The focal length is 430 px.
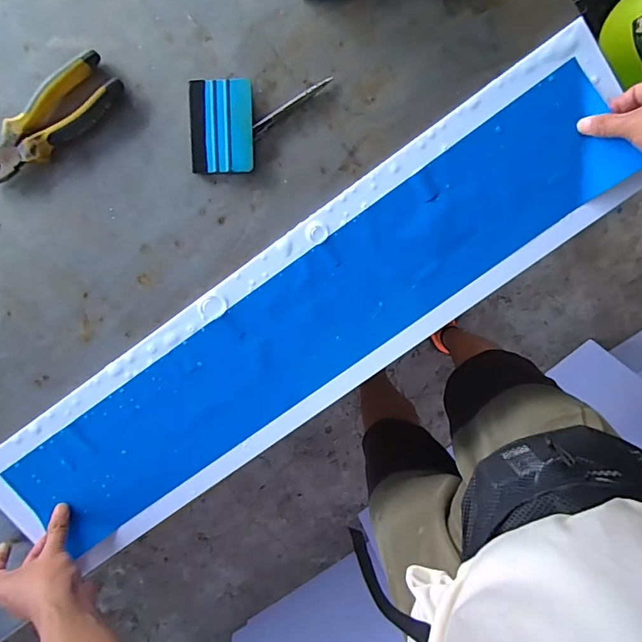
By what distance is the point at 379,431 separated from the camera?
0.808 metres

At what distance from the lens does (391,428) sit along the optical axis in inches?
31.60

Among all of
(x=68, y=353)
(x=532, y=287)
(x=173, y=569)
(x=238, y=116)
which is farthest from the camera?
(x=173, y=569)

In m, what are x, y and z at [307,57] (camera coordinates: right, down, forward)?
(-0.015, -0.291, 0.465)

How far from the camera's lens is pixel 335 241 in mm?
504

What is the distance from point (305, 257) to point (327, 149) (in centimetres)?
12.6

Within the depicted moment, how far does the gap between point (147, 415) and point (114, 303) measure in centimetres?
14.4

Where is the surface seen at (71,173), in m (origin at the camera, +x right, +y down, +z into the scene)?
(-0.282, -0.167, 0.482)

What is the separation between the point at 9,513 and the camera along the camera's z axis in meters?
0.559

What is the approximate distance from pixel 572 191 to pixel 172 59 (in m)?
0.478

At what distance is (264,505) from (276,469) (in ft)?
0.417

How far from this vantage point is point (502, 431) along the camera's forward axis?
0.600 metres

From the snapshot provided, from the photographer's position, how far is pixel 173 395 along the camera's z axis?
541mm

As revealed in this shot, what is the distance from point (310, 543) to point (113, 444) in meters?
1.056

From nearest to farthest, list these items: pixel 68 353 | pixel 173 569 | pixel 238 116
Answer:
pixel 238 116 < pixel 68 353 < pixel 173 569

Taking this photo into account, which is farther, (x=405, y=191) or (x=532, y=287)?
(x=532, y=287)

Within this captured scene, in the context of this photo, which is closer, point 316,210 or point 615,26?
point 316,210

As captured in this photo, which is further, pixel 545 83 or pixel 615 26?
pixel 615 26

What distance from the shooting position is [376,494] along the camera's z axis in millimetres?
673

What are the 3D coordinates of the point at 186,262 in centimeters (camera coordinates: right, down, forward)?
(-15.7, -6.9, 50.5)

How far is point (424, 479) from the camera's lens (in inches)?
25.27

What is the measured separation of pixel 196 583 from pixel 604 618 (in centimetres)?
147.6

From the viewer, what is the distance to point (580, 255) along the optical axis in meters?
1.257
